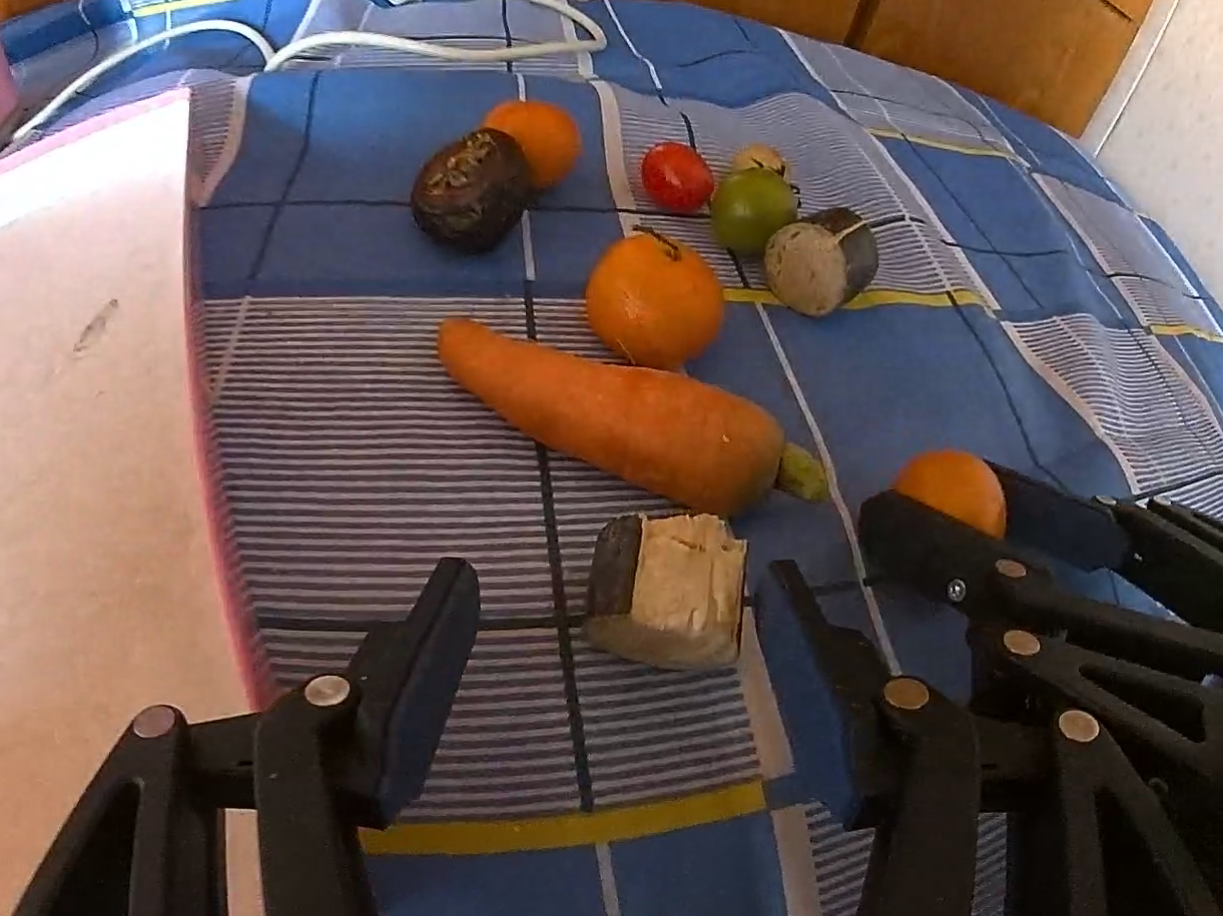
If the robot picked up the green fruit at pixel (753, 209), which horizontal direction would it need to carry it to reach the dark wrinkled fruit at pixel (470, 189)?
left
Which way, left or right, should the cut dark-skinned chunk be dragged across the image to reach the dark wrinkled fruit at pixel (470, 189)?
left
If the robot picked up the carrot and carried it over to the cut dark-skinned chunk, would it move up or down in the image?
down
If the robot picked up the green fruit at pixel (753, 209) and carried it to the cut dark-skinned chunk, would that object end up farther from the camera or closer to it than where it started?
closer
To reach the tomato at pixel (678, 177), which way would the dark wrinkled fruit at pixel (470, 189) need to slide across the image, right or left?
right
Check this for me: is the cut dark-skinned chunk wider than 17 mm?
yes
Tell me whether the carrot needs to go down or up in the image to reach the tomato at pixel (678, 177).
up
